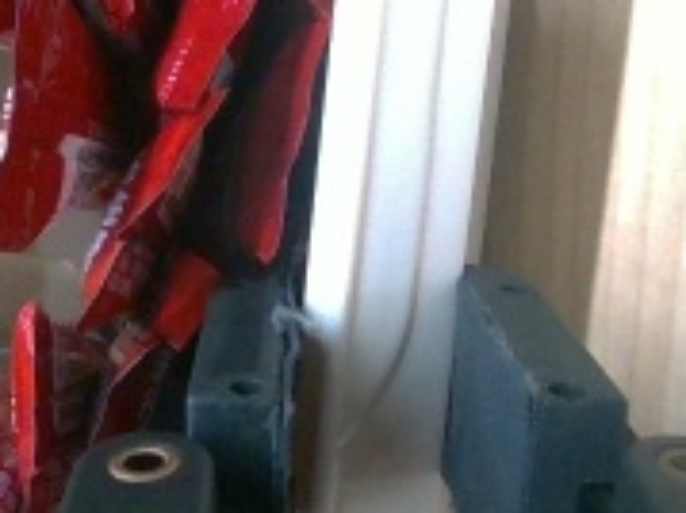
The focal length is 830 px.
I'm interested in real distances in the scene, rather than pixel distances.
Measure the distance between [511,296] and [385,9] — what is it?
3.2 cm

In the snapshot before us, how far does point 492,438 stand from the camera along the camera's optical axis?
79 mm

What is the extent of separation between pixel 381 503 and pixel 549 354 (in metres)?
0.025

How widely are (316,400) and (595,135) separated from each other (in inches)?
3.14

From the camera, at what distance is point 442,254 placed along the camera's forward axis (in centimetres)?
9.0

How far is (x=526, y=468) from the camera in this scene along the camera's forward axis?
0.071m

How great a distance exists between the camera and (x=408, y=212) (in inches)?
3.39

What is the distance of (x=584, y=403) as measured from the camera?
0.070 meters

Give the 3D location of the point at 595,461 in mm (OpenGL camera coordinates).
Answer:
(21, -17, -71)

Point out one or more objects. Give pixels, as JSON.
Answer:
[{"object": "red sachets", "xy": [132, 63]}]

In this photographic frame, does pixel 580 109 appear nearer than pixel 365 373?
No

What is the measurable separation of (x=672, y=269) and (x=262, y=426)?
80 mm

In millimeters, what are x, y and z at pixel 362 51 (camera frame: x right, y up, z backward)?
(2, 20, -83)

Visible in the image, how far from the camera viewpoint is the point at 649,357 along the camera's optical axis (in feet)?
0.426

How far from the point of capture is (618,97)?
0.139 m

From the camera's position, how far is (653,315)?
0.426ft
